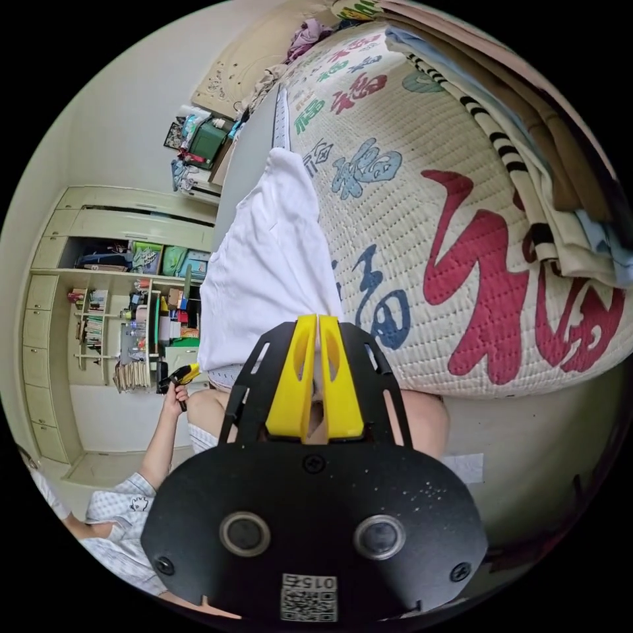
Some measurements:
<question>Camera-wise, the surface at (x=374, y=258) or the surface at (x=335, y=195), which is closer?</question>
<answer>From the camera's viewpoint, the closer of the surface at (x=374, y=258) and the surface at (x=335, y=195) is the surface at (x=374, y=258).</answer>
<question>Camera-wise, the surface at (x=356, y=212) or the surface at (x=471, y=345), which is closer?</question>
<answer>From the camera's viewpoint, the closer of the surface at (x=356, y=212) and the surface at (x=471, y=345) is the surface at (x=471, y=345).</answer>
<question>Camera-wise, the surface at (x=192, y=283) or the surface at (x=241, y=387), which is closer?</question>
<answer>From the camera's viewpoint, the closer of the surface at (x=192, y=283) and the surface at (x=241, y=387) is the surface at (x=241, y=387).</answer>
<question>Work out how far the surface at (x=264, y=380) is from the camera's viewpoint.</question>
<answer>Looking through the camera, the surface at (x=264, y=380) is about 3.0 in away.</answer>
